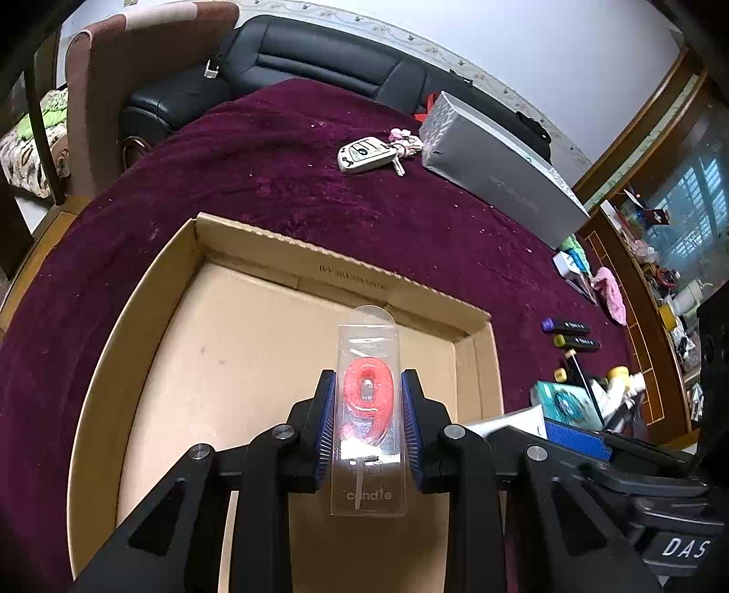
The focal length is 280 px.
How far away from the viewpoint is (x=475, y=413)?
161 mm

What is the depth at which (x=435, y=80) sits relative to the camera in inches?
36.70

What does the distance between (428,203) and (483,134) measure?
128mm

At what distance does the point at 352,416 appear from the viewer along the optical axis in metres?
0.110

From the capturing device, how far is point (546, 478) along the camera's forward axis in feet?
0.173

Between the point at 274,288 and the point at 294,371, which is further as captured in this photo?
the point at 274,288

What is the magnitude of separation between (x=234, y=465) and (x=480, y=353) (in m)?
0.161

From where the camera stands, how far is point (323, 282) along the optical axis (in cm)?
16.3

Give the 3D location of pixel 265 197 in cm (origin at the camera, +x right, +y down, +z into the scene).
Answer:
(-8.0, -8.9, 20.1)

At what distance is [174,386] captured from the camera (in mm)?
112

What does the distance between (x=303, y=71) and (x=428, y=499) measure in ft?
4.572

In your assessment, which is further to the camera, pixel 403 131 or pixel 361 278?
pixel 403 131

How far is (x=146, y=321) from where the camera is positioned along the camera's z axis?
0.104m

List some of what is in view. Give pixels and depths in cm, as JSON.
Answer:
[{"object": "maroon-covered counter", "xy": [283, 192], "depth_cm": 21.2}, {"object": "candle pack", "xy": [368, 411], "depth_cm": 11.1}, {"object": "cardboard tray", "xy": [137, 329], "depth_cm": 9.7}]

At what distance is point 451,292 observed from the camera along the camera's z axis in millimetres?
234

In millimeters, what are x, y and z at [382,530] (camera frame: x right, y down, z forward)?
(9, 120, 116)

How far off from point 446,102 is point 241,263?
0.355 meters

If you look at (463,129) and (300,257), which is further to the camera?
(463,129)
